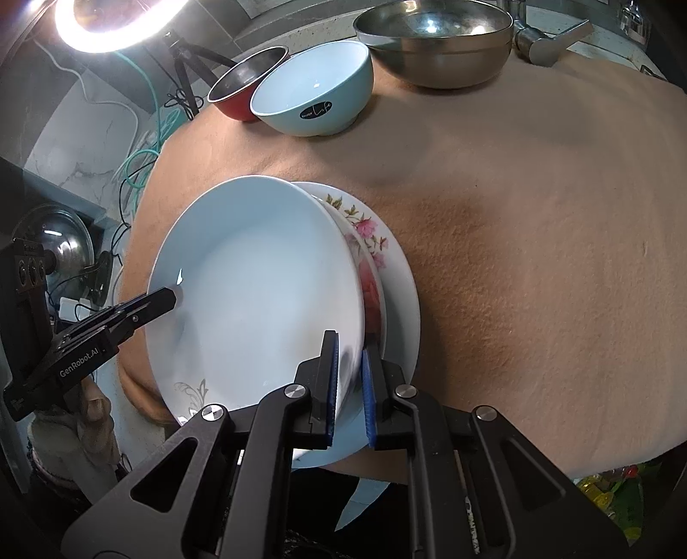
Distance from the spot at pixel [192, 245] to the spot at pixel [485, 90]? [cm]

Roughly 28 centimeters.

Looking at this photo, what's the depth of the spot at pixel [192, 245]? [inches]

Roughly 7 inches.

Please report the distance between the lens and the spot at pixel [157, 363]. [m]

Roughly 0.16 meters.

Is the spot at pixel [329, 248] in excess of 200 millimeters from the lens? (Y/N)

N.

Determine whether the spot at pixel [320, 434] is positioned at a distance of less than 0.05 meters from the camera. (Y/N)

N.

